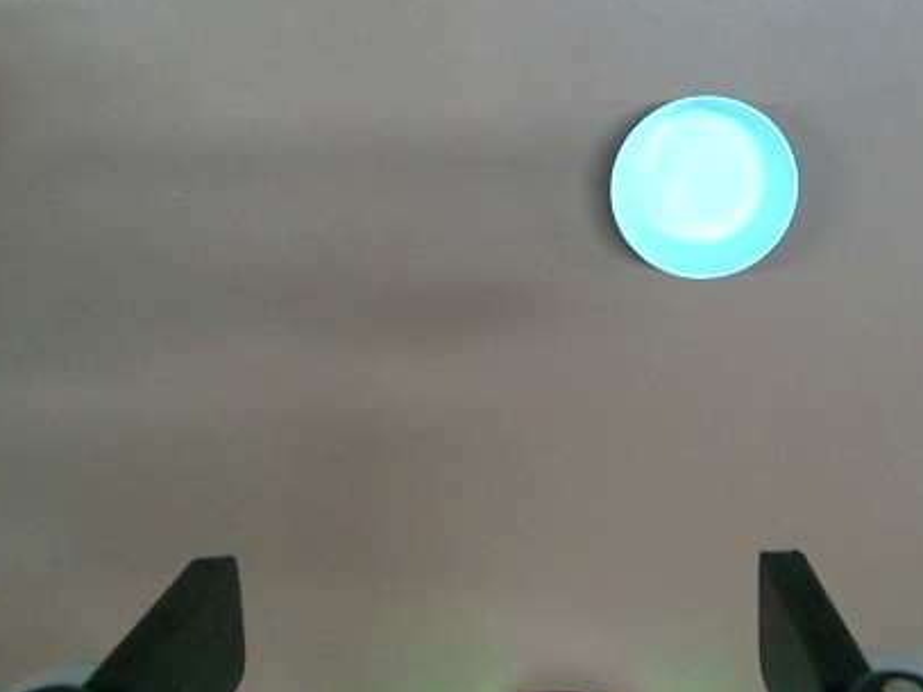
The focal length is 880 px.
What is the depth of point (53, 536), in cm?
72.8
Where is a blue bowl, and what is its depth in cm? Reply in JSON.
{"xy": [706, 178], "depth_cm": 60.1}
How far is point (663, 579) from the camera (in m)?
0.697
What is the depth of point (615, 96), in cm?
60.1
